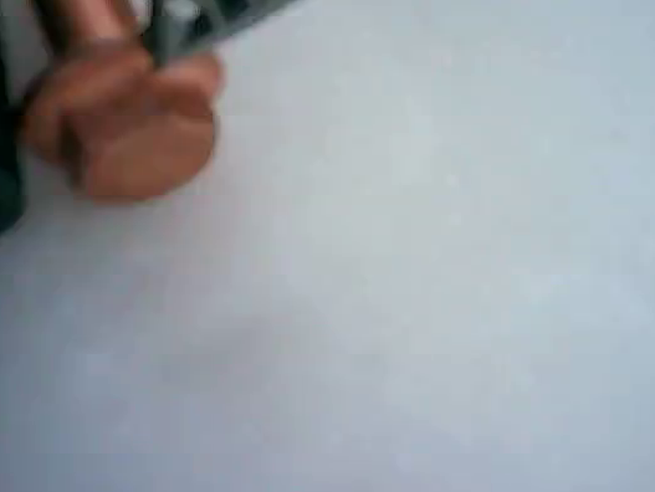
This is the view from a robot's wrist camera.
Q: Which object has the greater depth, point (160, 247) or point (112, 478)?
A: point (112, 478)
Q: Which object has the greater depth, point (165, 3) or point (78, 261)?
A: point (78, 261)
Q: Which object has the greater depth, point (30, 413) or point (312, 31)?
A: point (30, 413)
